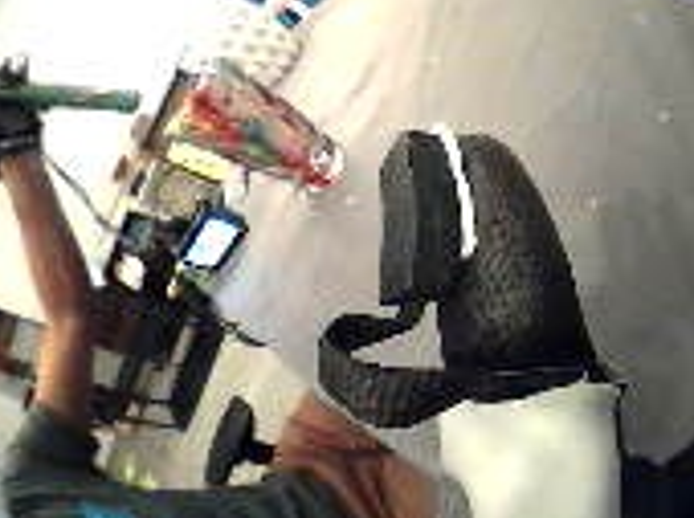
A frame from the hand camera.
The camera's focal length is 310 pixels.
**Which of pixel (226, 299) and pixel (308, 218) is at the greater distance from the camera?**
pixel (226, 299)

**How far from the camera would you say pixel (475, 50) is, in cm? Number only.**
33.2

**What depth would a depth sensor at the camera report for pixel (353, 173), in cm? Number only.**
44.1

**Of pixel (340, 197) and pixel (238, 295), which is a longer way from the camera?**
pixel (238, 295)

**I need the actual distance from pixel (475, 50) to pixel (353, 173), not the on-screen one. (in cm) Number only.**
22.4

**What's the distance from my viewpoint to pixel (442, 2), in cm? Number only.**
39.2

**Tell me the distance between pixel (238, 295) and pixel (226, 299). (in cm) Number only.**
4.8

